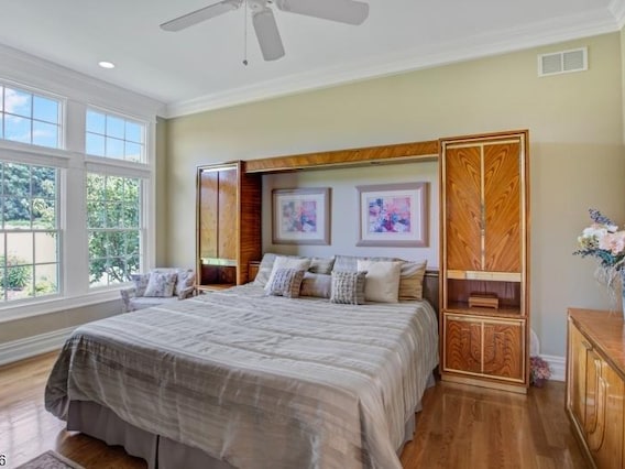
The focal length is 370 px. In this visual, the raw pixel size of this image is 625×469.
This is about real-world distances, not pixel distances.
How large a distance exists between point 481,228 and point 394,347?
1590 mm

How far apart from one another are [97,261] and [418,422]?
13.5 ft

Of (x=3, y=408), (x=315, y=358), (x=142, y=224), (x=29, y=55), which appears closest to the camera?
(x=315, y=358)

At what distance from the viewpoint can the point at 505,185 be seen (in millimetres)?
3142

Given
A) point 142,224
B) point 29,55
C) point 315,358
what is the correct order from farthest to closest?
point 142,224
point 29,55
point 315,358

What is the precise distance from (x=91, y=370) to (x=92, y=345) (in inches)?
6.0

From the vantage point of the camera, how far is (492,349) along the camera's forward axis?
315cm

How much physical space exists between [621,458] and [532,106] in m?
2.85

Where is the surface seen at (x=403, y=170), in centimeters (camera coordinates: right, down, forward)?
(95, -68, 393)

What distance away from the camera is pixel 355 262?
3.82m

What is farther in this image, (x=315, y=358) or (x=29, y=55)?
(x=29, y=55)

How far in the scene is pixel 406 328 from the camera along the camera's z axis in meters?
2.56

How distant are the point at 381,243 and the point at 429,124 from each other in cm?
131

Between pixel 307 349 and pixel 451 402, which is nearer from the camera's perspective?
pixel 307 349

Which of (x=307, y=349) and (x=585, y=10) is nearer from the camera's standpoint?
(x=307, y=349)

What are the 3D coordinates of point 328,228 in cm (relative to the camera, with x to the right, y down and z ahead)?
(18, -7, 430)

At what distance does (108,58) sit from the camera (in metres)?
3.85

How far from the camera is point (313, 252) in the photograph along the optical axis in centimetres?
439

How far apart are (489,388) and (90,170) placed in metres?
4.85

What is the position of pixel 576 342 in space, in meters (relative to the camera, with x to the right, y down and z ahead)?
(1.65, 0.68, 2.37)

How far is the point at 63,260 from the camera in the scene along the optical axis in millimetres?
4173

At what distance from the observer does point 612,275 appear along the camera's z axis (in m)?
2.33

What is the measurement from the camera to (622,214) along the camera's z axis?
3.13 metres
